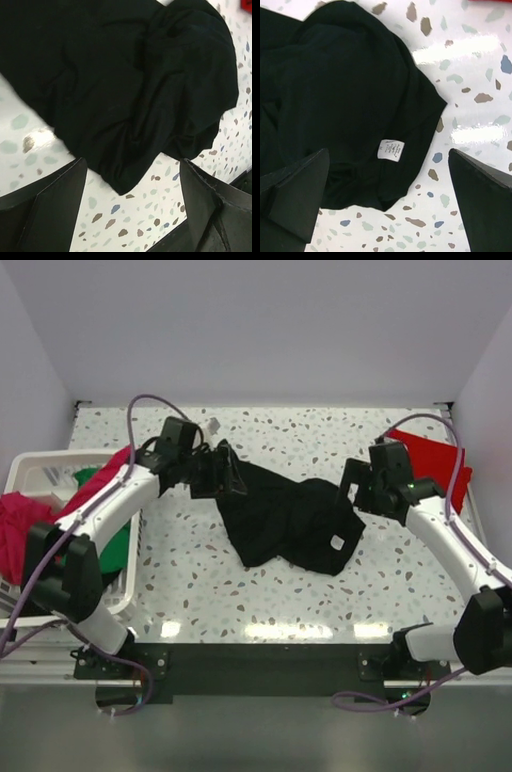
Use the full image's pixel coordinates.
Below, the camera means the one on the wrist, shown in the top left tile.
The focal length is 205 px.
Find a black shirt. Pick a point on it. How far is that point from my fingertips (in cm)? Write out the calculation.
Where the fingertips would meet: pixel (132, 161), depth ≈ 14.8 cm
Black shirt: pixel (129, 78), depth ≈ 27.5 cm
Ahead = object depth - fingertip depth = 27.5 - 14.8 = 12.7 cm
Right of the fingertips ≈ -1.0 cm
Down from the fingertips ≈ -9.0 cm
Straight-line distance = √(ahead² + right² + down²) = √(12.7² + (-1.0)² + (-9.0)²) = 15.6 cm
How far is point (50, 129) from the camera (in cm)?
24.8
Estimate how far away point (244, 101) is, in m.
0.48
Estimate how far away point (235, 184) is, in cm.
54.3
